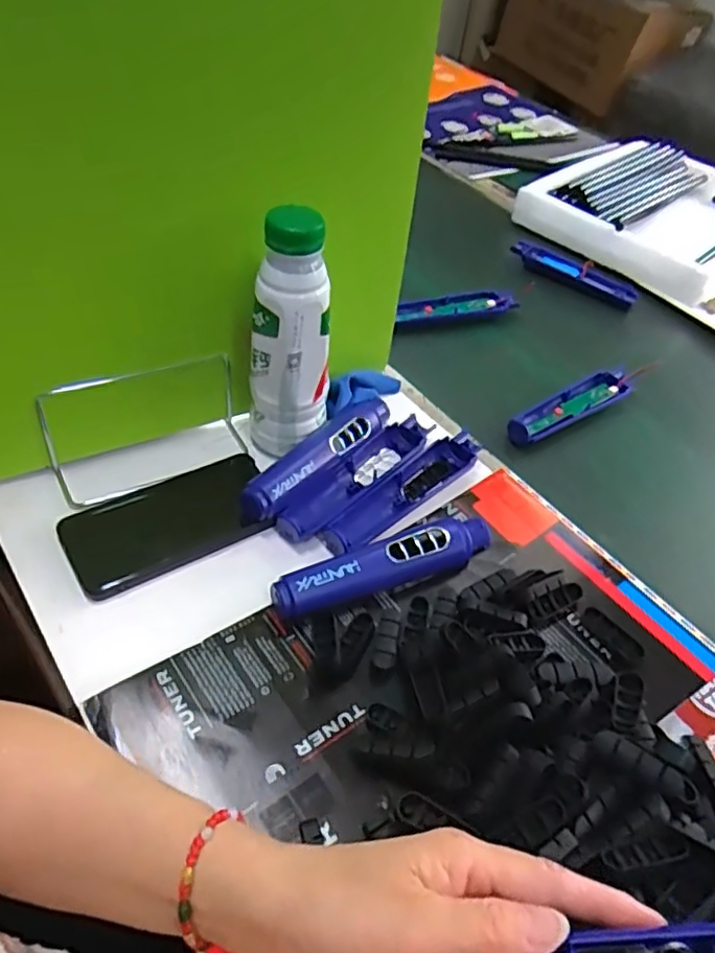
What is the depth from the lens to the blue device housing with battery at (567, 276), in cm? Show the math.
Edges: (511, 246), (637, 299)
Real span across the line of sight ~ 17.8 cm
Span in pixels = sqrt((637 - 511)**2 + (299 - 246)**2) = 137 px
Focal length ~ 650 px
Distance = focal length * real span / span in pixels = 650 * 17.8 / 137 = 84.5 cm
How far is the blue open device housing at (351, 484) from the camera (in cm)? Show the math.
Edges: (279, 533), (417, 421)
Real span across the line of sight ~ 14.7 cm
Span in pixels = sqrt((417 - 279)**2 + (533 - 421)**2) = 178 px
Distance = focal length * real span / span in pixels = 650 * 14.7 / 178 = 53.7 cm
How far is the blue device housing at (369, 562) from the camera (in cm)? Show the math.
Edges: (271, 600), (489, 531)
Real span across the line of sight ~ 16.7 cm
Span in pixels = sqrt((489 - 271)**2 + (600 - 531)**2) = 229 px
Distance = focal length * real span / span in pixels = 650 * 16.7 / 229 = 47.4 cm
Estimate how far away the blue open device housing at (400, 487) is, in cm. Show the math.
Edges: (327, 548), (473, 440)
Real span across the line of sight ~ 14.9 cm
Span in pixels = sqrt((473 - 327)**2 + (548 - 440)**2) = 182 px
Distance = focal length * real span / span in pixels = 650 * 14.9 / 182 = 53.2 cm
